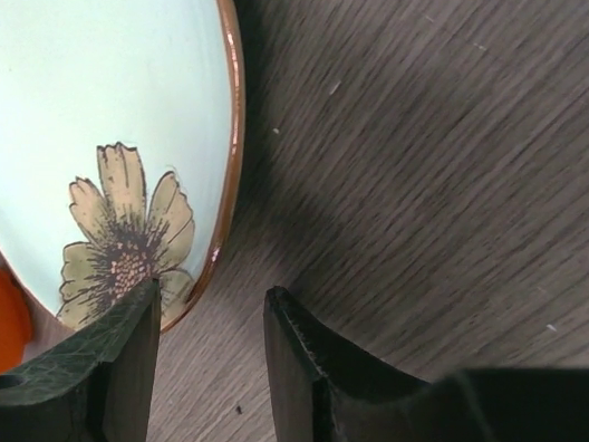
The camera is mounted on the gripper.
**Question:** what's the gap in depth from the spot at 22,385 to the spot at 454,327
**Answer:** My estimate is 56 millimetres.

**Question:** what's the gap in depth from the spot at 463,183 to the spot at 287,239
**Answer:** My estimate is 32 millimetres.

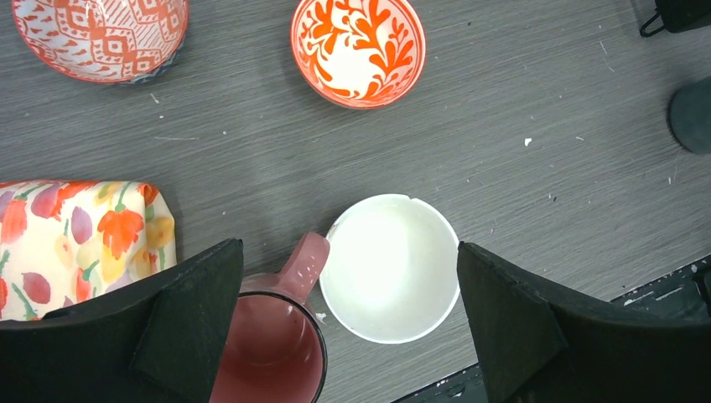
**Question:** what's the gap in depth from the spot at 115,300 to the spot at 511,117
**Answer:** My estimate is 298 millimetres.

